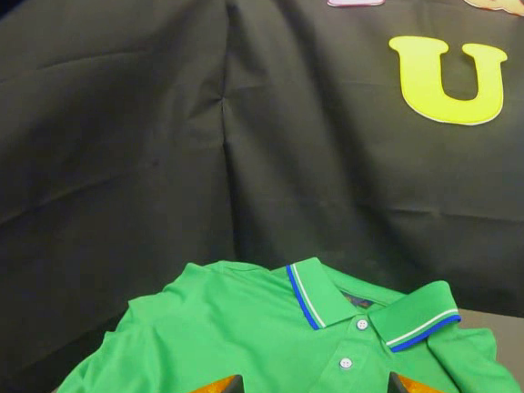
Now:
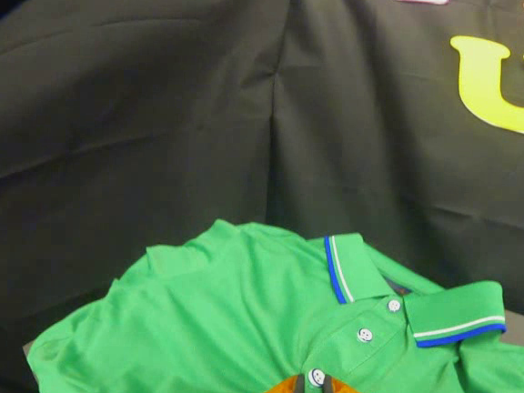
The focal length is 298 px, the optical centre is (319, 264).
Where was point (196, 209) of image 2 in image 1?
[166, 244]
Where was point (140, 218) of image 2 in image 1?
[116, 260]
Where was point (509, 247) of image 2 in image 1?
[473, 237]
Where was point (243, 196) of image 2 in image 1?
[209, 224]
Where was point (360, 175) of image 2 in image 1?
[317, 188]
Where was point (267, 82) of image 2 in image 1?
[216, 108]
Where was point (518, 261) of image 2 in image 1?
[483, 248]
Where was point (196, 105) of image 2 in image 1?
[149, 142]
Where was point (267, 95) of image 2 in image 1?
[216, 121]
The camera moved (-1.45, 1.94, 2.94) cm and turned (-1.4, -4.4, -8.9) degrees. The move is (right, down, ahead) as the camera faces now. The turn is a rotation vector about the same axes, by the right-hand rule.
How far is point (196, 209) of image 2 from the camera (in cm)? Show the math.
Match in image 1: (166, 244)
Lens distortion: too large to triangulate
Depth ≈ 66.5 cm
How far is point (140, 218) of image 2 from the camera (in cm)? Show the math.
Match in image 1: (116, 260)
Lens distortion: too large to triangulate
Depth ≈ 57.5 cm
